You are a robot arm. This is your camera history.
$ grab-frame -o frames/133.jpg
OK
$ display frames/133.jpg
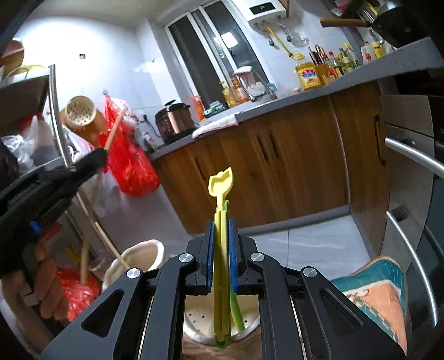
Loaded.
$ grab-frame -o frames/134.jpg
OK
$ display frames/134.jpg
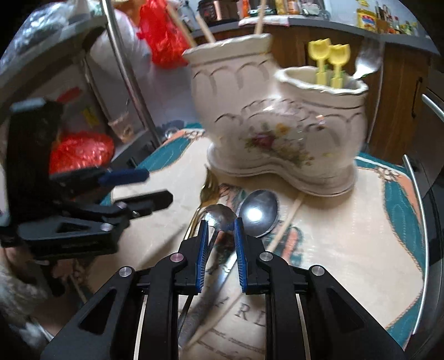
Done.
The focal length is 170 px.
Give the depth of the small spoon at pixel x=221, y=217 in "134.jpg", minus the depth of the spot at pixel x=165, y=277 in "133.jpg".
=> 6 cm
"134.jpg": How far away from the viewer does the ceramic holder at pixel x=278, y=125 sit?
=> about 13 cm
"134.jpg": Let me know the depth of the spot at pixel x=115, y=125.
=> about 42 cm
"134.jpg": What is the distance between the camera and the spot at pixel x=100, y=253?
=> about 8 cm
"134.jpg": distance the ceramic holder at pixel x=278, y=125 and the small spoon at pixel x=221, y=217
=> about 9 cm
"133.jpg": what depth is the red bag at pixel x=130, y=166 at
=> about 86 cm
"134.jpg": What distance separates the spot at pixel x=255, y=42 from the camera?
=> about 9 cm
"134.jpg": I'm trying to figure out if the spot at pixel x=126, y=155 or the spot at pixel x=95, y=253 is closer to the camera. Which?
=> the spot at pixel x=95, y=253
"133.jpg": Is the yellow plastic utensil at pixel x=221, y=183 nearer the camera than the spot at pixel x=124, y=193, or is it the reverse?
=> the yellow plastic utensil at pixel x=221, y=183
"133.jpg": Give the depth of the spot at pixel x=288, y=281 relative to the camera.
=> about 6 cm
